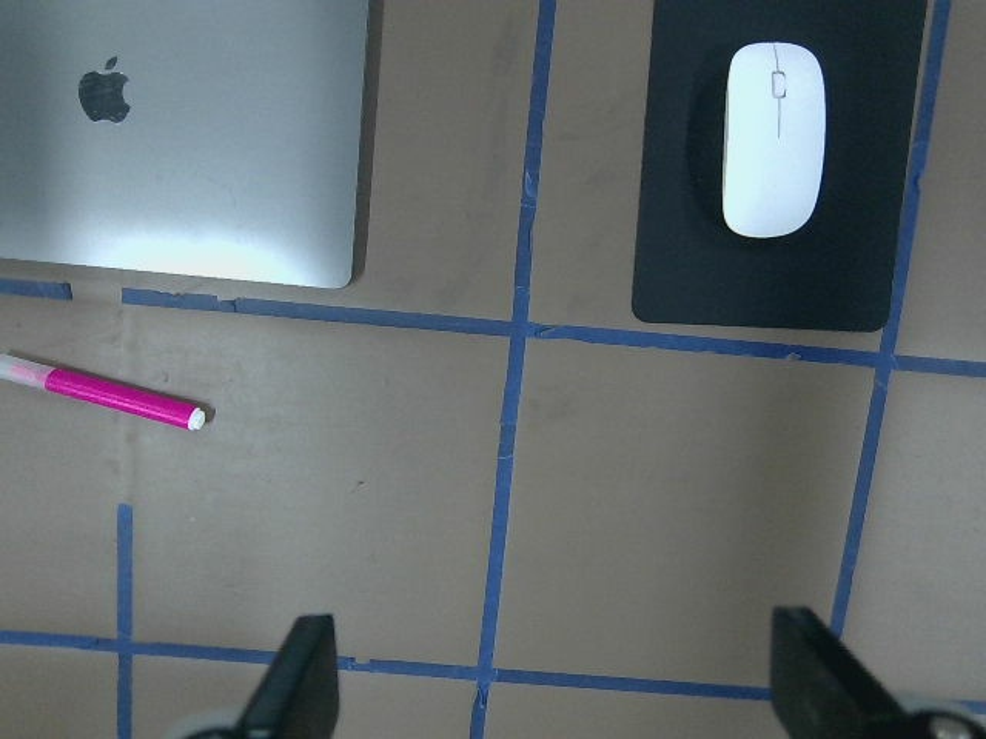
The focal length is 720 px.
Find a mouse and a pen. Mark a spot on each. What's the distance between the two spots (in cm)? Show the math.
Mouse: at (775, 139), depth ≈ 41.8 cm
Pen: at (99, 390), depth ≈ 44.9 cm
Gap across the image ≈ 43.8 cm
Depth gap = 44.9 - 41.8 = 3.1 cm
Total distance = √(gap across the image² + depth gap²) = √(43.8² + 3.1²) = 43.9 cm
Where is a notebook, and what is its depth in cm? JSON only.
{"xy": [185, 139], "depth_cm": 43.1}
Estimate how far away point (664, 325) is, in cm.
45.9
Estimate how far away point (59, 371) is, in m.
0.452
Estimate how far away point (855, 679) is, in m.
0.115
